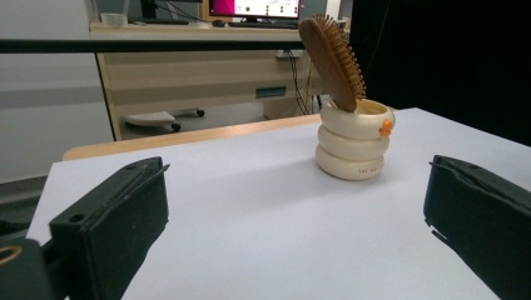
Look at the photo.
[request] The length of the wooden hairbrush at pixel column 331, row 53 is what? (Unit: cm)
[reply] close to 11.3cm
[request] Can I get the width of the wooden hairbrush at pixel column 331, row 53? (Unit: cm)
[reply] roughly 4.7cm
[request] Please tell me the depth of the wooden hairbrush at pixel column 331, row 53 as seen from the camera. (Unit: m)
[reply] Roughly 0.309m from the viewpoint.
